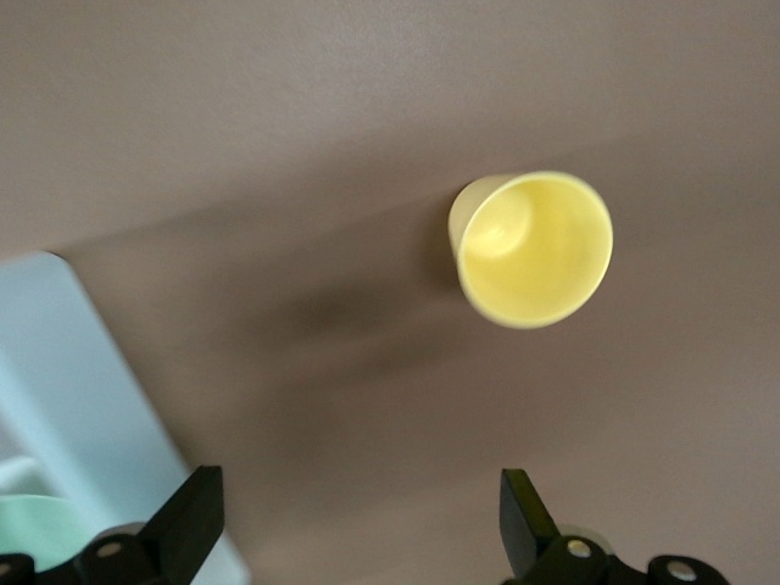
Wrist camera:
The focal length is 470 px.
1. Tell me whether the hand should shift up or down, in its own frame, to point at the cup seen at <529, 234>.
up
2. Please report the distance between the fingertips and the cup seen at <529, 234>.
around 7.8in
